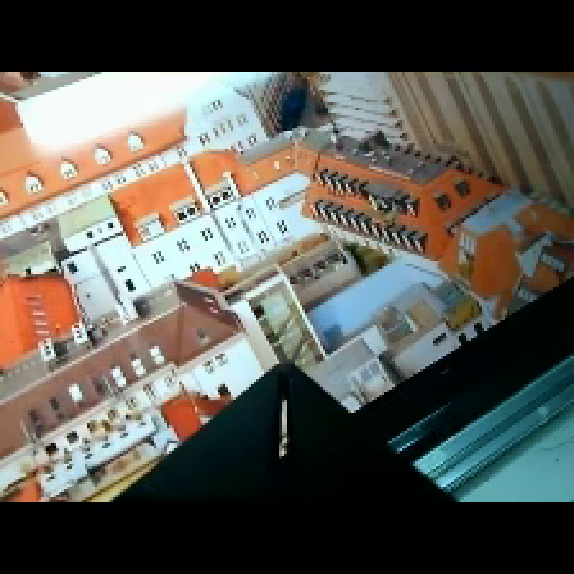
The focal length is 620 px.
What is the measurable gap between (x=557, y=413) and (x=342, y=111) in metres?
0.316

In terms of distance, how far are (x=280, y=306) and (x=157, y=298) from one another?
0.090m

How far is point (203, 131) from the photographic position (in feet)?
1.504

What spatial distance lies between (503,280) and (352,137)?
17.7 cm

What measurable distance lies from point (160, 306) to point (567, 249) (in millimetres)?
355

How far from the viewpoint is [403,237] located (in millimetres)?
497

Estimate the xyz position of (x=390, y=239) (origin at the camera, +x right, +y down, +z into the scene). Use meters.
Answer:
(0.099, -0.046, 0.494)

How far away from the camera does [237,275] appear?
452 millimetres

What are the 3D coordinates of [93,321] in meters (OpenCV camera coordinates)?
(-0.118, 0.017, 0.419)

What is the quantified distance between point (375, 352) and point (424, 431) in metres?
0.082

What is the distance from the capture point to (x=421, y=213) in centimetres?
50.4

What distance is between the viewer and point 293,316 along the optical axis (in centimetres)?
46.0

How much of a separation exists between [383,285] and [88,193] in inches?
9.19

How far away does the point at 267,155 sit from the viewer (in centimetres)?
47.2

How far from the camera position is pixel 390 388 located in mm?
485

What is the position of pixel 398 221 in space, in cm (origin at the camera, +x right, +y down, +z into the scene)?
(10.6, -6.1, 49.8)

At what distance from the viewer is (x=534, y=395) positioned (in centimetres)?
52.8

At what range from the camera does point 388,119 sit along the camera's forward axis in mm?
505
